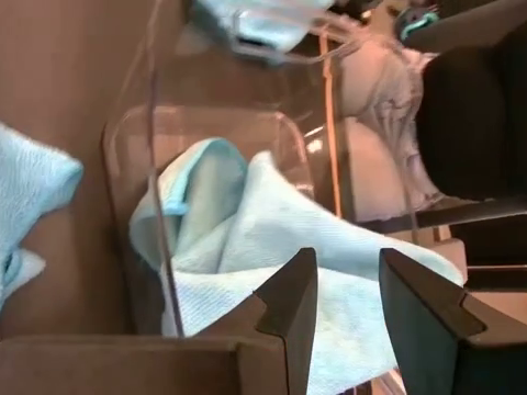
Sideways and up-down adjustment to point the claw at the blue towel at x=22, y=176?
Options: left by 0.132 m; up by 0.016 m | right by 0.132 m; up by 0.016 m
left by 0.132 m; up by 0.016 m
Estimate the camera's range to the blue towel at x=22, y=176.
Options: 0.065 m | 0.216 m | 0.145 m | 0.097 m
0.145 m
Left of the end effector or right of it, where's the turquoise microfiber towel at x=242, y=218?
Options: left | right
left
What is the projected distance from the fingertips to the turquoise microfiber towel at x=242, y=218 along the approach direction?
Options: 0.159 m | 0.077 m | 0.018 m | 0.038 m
0.077 m
